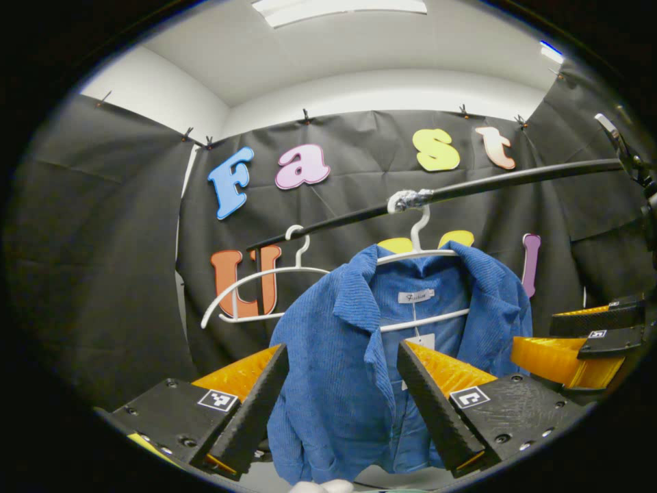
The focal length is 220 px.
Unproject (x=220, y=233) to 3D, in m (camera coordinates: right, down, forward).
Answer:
(-0.431, -0.058, 0.797)

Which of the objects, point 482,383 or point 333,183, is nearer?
point 482,383

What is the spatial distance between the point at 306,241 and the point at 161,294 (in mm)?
665

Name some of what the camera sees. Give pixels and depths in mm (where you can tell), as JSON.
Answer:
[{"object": "white hanger", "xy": [417, 253]}, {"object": "black rail", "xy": [488, 183], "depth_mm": 181}]

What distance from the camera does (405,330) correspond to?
0.23 m

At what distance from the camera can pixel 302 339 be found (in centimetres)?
21.8

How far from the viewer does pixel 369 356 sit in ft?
0.55

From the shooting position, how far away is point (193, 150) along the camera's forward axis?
90.3cm

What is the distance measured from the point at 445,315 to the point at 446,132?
878mm

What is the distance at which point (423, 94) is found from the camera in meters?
1.18

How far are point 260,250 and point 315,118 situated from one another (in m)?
0.78

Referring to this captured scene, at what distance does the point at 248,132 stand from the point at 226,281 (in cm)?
81.9

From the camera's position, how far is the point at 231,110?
1702 millimetres

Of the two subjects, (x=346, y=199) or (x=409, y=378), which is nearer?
(x=409, y=378)

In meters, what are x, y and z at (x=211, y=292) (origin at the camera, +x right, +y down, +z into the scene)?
(-0.457, 0.198, 0.743)

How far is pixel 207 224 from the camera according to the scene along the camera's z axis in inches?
32.02

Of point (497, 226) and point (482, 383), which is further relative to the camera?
point (497, 226)

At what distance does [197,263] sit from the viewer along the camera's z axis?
0.77 m
